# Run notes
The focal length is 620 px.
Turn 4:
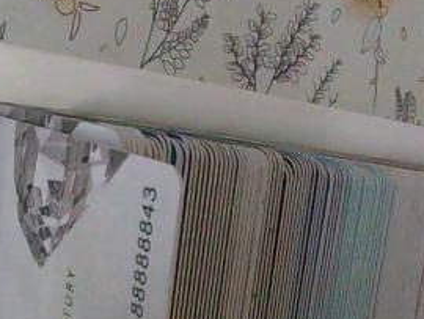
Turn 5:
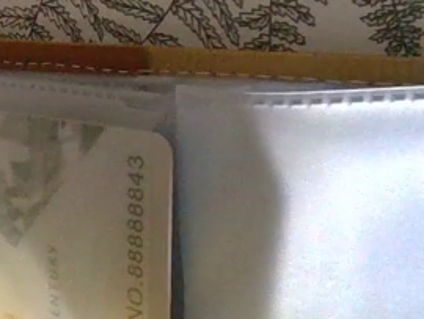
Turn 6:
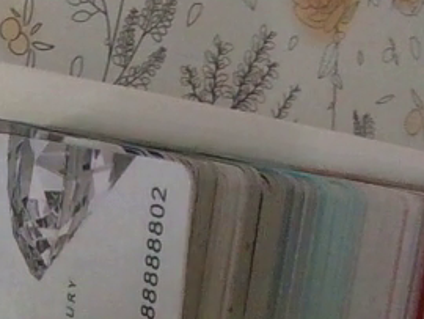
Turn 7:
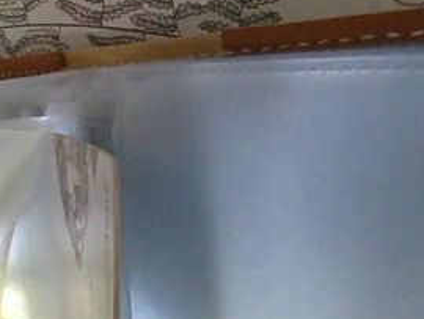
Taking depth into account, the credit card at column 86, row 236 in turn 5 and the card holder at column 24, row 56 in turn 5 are 4 centimeters apart.
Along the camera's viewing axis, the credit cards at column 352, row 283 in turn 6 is 12 centimeters out.
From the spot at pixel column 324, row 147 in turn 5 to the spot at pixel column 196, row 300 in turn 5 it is 3 centimeters.
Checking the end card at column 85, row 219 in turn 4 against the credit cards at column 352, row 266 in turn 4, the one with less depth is the end card.
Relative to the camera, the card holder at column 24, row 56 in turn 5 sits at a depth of 11 centimeters.
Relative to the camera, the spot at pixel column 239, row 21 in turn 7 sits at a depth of 11 centimeters.
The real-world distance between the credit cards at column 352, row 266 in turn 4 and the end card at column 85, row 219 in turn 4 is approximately 6 centimeters.
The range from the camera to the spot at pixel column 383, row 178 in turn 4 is 12 centimeters.
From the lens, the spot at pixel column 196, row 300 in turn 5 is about 9 centimeters away.
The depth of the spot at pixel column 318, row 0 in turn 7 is 10 centimeters.
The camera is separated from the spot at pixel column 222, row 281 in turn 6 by 10 centimeters.
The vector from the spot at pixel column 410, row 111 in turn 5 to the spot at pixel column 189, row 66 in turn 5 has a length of 3 centimeters.
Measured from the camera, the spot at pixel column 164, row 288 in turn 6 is 8 centimeters away.
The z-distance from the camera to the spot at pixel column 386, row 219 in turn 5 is 8 centimeters.
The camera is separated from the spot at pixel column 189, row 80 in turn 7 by 11 centimeters.
